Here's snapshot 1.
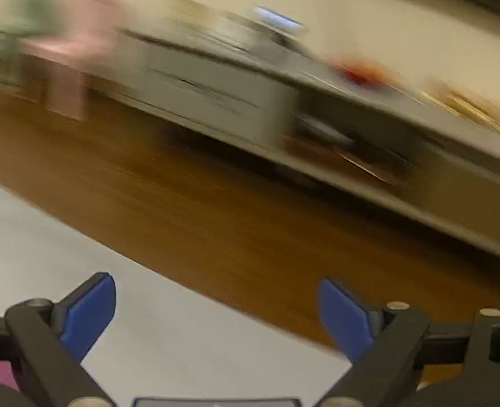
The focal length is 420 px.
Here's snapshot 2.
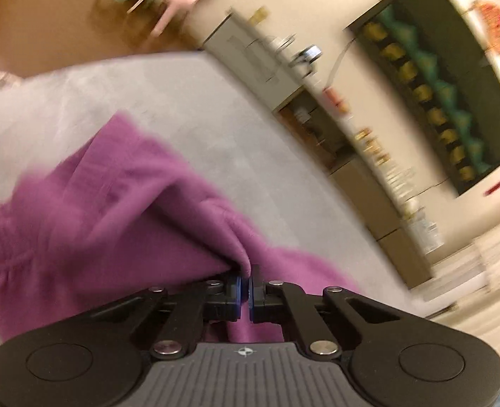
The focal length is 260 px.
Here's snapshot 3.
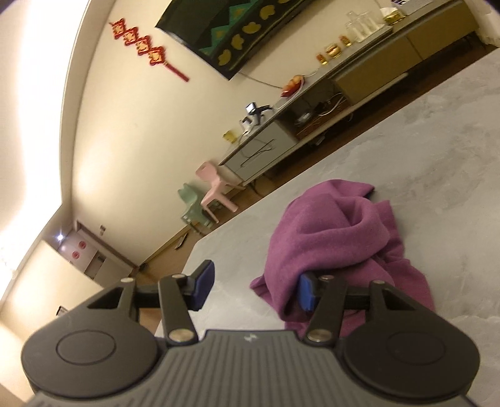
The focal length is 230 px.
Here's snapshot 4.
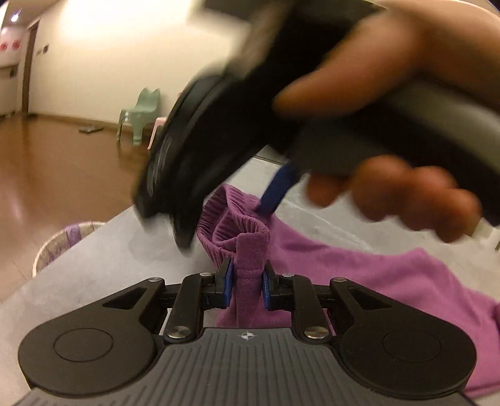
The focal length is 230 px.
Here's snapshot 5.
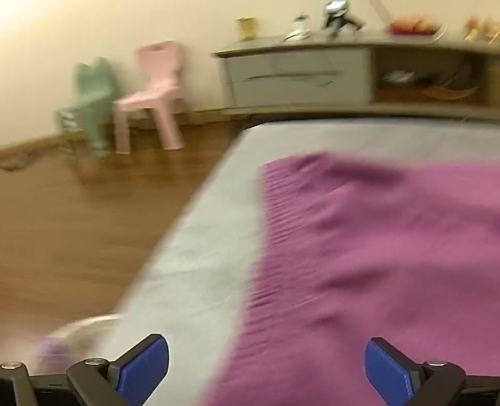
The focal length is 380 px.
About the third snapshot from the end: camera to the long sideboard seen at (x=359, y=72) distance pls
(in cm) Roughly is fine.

roughly 104 centimetres

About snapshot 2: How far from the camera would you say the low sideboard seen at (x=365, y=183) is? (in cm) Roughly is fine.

roughly 147 centimetres

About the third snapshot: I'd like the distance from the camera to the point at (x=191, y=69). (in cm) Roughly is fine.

roughly 162 centimetres

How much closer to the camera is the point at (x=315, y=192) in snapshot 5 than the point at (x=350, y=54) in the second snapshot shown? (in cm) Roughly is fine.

104 centimetres

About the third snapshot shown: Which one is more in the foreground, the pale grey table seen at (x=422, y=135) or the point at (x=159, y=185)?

the pale grey table seen at (x=422, y=135)

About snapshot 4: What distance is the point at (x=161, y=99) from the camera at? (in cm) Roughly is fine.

roughly 198 centimetres

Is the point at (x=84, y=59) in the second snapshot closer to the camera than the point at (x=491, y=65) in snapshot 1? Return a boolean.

true

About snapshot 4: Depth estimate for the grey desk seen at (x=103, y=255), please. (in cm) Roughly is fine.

roughly 22 centimetres

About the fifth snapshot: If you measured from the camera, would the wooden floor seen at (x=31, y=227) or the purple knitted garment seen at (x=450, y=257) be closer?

the purple knitted garment

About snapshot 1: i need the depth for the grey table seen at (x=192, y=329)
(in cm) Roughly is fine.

roughly 35 centimetres

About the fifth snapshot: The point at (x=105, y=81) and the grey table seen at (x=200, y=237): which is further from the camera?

the point at (x=105, y=81)

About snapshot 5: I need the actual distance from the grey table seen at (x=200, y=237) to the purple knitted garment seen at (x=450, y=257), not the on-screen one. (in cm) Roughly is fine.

roughly 23 centimetres

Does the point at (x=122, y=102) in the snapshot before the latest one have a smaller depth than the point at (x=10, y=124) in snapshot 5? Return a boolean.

true

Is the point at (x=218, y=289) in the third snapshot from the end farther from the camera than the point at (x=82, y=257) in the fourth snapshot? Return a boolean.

true

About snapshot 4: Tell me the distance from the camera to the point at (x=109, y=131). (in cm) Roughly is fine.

roughly 219 centimetres

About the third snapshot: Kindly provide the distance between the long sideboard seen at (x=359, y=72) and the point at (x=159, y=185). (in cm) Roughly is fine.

roughly 251 centimetres

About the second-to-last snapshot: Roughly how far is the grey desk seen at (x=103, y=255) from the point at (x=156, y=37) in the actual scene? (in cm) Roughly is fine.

roughly 241 centimetres

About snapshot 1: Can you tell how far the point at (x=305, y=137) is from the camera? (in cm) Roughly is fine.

roughly 143 centimetres

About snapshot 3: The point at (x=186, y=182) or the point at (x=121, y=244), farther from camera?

the point at (x=121, y=244)

